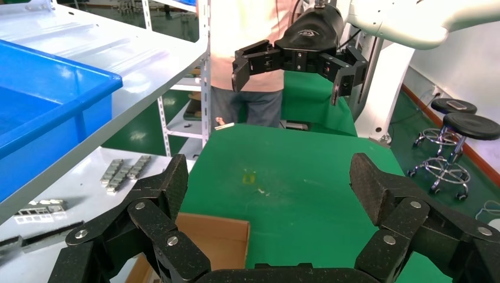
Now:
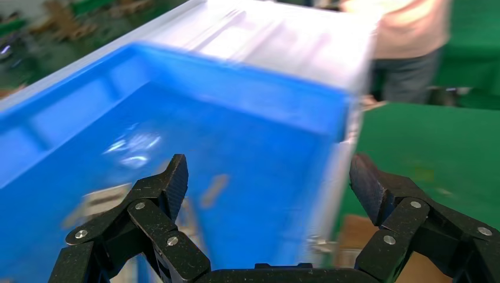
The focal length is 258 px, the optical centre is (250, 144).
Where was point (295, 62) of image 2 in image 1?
[119, 67]
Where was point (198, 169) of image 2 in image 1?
out of view
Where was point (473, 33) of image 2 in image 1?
[310, 81]
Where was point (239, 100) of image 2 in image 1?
[31, 84]
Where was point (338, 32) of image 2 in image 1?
[173, 52]
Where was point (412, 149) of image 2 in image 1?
[247, 158]
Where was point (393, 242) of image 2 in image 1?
on the gripper
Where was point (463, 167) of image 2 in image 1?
[281, 170]
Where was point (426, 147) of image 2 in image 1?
[258, 157]
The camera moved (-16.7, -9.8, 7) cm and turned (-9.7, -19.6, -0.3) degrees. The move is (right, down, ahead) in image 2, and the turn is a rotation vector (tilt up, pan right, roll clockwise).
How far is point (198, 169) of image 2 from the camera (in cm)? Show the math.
In image 1: out of view, so can't triangulate
Depth by eye ≈ 31.2 cm
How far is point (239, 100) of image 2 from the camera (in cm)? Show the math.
In image 1: (31, 84)
Lens distortion: small
Without the rotation = (31, 84) rotated by (9.7, 19.6, 0.3) degrees = (146, 51)
Disparity in x = 146 − 239 = -93 px
Pixels from centre = 146 − 250 = -104 px
Depth = (focal length × move right − pixels from centre × move ahead) ÷ disparity = (258 × (-16.7) − (-104) × 7) ÷ (-93) = (-4308.6 − (-728)) ÷ (-93) = -3580.6 ÷ (-93) = 38.5 cm
